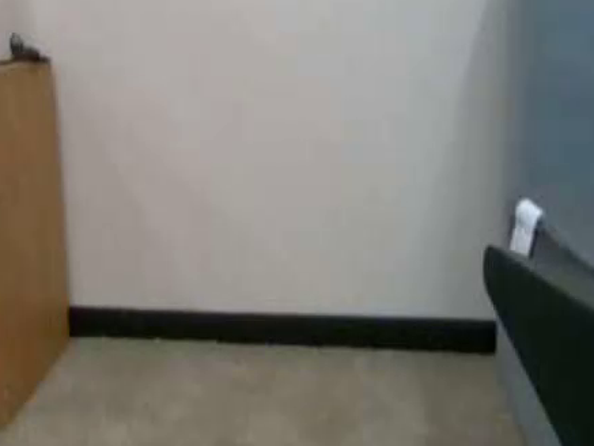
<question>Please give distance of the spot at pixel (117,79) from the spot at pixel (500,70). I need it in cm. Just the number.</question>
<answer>67.8</answer>
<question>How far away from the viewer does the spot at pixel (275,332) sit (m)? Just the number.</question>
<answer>1.315</answer>
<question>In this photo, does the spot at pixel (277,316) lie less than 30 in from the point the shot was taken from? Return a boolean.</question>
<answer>false</answer>
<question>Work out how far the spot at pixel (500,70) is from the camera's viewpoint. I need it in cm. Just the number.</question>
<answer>121.3</answer>
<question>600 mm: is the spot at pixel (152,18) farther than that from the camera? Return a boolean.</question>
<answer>true</answer>
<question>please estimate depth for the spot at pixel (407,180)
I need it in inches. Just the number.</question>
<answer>49.4</answer>
